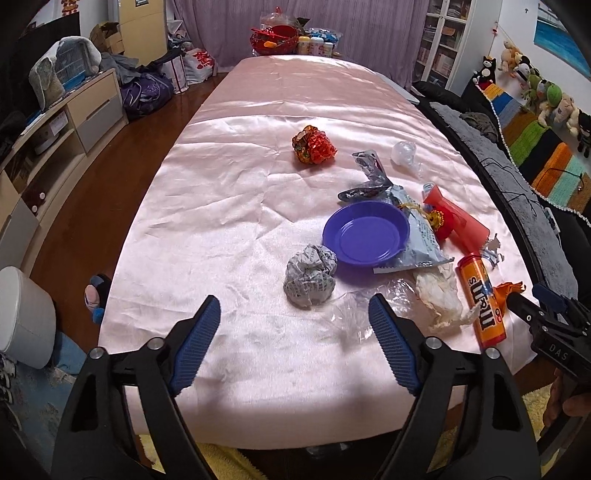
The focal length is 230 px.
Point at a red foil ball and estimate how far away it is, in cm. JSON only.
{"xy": [314, 145], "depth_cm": 24.7}
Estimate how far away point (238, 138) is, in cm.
30.1
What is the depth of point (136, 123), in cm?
116.0
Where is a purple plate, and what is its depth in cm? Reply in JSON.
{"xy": [366, 233], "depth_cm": 19.9}
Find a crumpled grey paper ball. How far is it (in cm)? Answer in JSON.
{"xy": [310, 275], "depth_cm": 15.5}
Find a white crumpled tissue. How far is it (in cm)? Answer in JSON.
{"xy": [440, 295], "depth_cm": 14.7}
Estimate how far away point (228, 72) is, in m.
1.824
